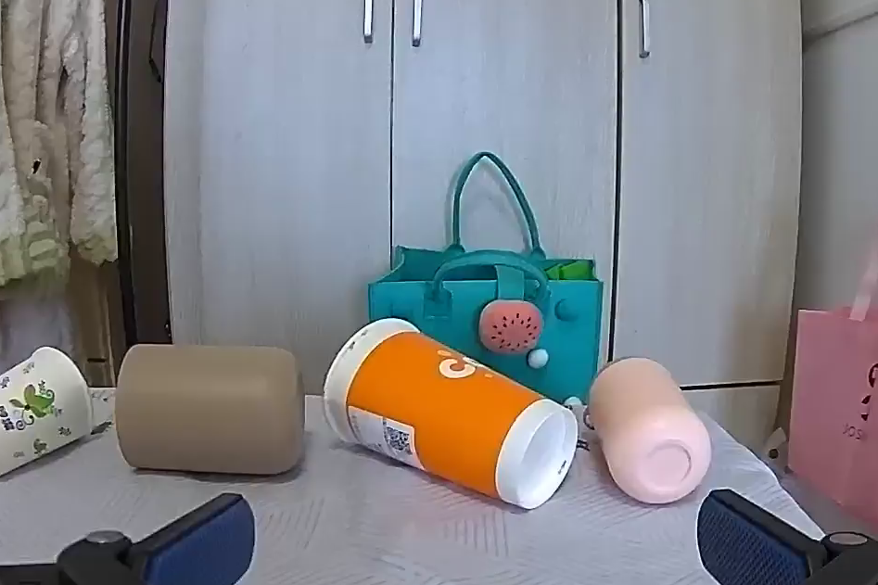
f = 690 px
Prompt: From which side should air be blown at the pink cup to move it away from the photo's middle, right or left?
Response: left

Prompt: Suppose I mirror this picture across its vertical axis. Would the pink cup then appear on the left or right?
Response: left

